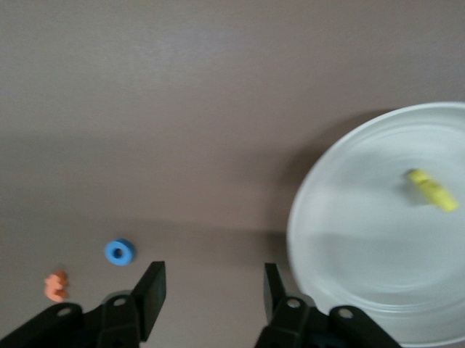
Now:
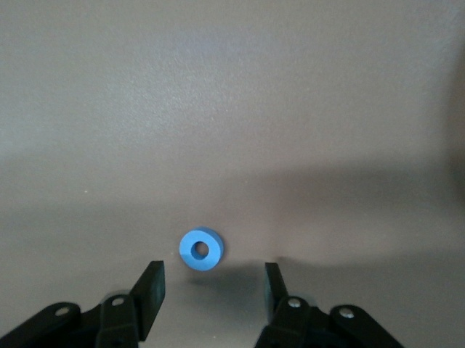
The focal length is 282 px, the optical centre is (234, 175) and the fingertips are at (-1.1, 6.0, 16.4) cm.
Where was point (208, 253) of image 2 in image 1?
[123, 255]
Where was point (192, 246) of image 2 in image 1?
[114, 250]
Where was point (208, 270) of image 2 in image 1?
[125, 265]
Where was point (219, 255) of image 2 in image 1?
[131, 256]
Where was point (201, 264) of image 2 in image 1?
[118, 262]
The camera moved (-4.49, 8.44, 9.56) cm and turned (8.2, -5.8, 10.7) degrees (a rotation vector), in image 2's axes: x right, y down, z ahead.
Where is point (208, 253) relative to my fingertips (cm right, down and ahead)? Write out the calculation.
Match in image 1: (123, 255)
Lens distortion: small
Corrected for the turn = (123, 255) rotated by (-8.2, 5.8, -10.7) degrees = (170, 315)
Disparity in y = 315 - 253 = 62 px
Pixels from centre = 315 - 175 = 140 px
Depth = (focal length · move down - pixels from centre · move ahead) / disparity = (282 · 8.44 - 140 · 9.56) / 62 = (2380.08 - 1338.4) / 62 = 1041.68 / 62 = 16.8 cm
Right of the camera = (x - centre x) · depth / focal length = (208 - 234) · 16.8 / 282 = -1.5 cm
Down from the camera = (y - centre y) · depth / focal length = (253 - 175) · 16.8 / 282 = 4.6 cm
From the fingertips = (right, down, depth) - fingertips = (-1.5, 4.6, 16.8) - (-1.1, 6.0, 16.4) = (-0.4, -1.4, 0.4) cm
Would closing now pinch that exact spot? maybe
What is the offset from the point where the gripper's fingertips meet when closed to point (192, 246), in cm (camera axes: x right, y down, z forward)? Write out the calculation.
Match in image 1: (114, 250)
Lens distortion: small
Corrected for the turn = (114, 250) rotated by (-8.2, 5.8, -10.7) degrees = (161, 311)
Disparity in y = 311 - 246 = 65 px
Pixels from centre = 311 - 175 = 136 px
Depth = (focal length · move down - pixels from centre · move ahead) / disparity = (282 · 8.44 - 136 · 9.56) / 65 = (2380.08 - 1300.16) / 65 = 1079.92 / 65 = 16.6 cm
Right of the camera = (x - centre x) · depth / focal length = (192 - 234) · 16.6 / 282 = -2.5 cm
Down from the camera = (y - centre y) · depth / focal length = (246 - 175) · 16.6 / 282 = 4.2 cm
From the fingertips = (right, down, depth) - fingertips = (-2.5, 4.2, 16.6) - (-1.1, 6.0, 16.4) = (-1.4, -1.8, 0.2) cm
Would closing now pinch that exact spot? maybe
